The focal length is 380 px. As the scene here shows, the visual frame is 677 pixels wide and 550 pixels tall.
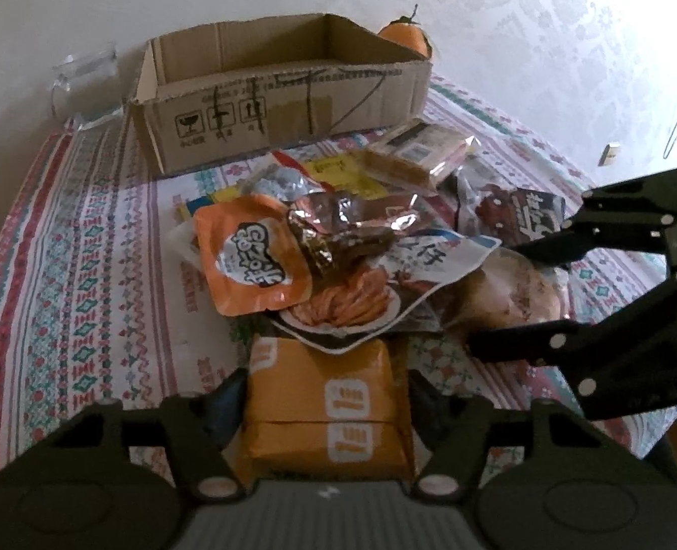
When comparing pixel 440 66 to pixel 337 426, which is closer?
pixel 337 426

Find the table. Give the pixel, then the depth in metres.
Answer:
(79,271), 0.206 metres

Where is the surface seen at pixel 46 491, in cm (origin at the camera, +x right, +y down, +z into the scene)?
(-5.2, 3.8, 4.3)

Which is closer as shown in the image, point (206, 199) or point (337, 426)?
point (337, 426)

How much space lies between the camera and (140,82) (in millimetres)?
258

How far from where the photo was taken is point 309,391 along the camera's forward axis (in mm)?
130

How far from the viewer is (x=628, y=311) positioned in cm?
11.2

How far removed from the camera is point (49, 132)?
0.387 metres

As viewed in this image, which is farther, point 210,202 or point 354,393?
point 210,202

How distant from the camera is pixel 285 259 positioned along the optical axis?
181 mm

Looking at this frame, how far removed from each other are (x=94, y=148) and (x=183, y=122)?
16.2 cm

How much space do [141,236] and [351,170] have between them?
15.5 cm

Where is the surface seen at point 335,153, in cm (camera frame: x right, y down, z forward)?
(-0.2, -10.2, 30.3)

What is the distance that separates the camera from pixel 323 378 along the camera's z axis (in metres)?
0.134

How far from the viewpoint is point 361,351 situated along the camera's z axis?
14.4 cm

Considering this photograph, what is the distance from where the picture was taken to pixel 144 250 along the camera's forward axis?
0.220 meters

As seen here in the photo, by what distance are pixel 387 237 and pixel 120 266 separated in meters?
0.165

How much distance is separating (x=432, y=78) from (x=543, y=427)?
52.1 centimetres
